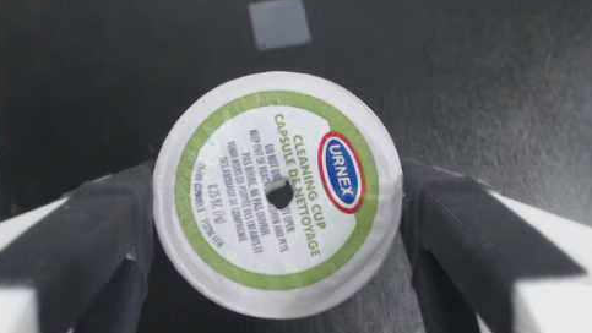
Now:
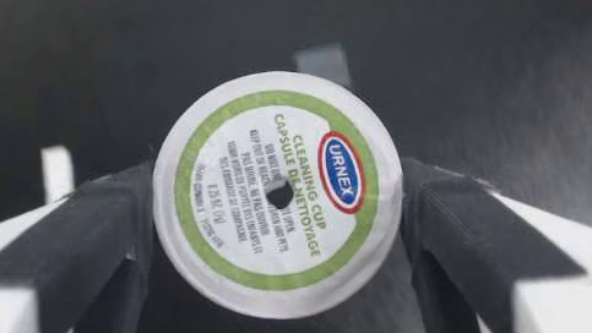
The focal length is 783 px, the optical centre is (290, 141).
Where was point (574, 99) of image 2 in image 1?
[554, 57]
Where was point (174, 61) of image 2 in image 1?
[112, 7]
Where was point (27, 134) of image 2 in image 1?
out of view
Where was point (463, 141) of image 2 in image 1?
[432, 101]
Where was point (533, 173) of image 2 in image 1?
[508, 137]
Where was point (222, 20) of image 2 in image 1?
out of view
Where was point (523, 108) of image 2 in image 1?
[499, 65]
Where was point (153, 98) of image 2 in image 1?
[87, 47]
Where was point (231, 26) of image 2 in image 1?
out of view
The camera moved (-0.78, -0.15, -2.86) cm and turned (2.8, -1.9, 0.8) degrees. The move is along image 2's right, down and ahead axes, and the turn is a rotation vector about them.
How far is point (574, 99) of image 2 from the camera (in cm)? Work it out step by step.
In image 1: (554, 57)
Lens distortion: small
With the camera's turn undone = (554, 57) rotated by (-2.8, 1.9, -0.8) degrees = (581, 91)
Parallax in y = 91 - 99 = -8 px, too small to triangulate
Depth by eye: about 28.5 cm
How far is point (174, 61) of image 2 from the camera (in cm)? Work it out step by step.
In image 1: (112, 7)
Lens distortion: small
With the camera's turn undone = (112, 7) rotated by (-2.8, 1.9, -0.8) degrees = (139, 49)
Parallax in x = 139 - 174 = -35 px
Pixels from centre = 139 - 290 = -151 px
Depth = (focal length * move right - pixels from centre * move ahead) / parallax = (783 * (-0.78) - (-151) * (-2.86)) / (-35) = (-610.74 - 431.86) / (-35) = -1042.6 / (-35) = 29.8 cm
